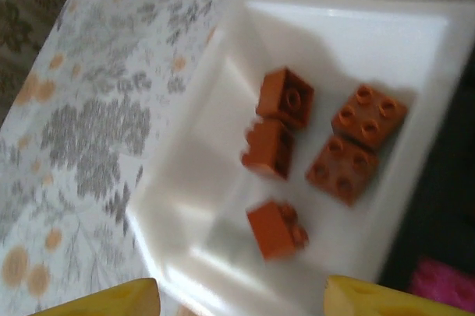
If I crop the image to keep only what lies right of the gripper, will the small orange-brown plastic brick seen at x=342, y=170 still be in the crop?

Yes.

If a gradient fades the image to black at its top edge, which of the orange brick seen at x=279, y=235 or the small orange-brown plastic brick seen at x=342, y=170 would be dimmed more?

The small orange-brown plastic brick.

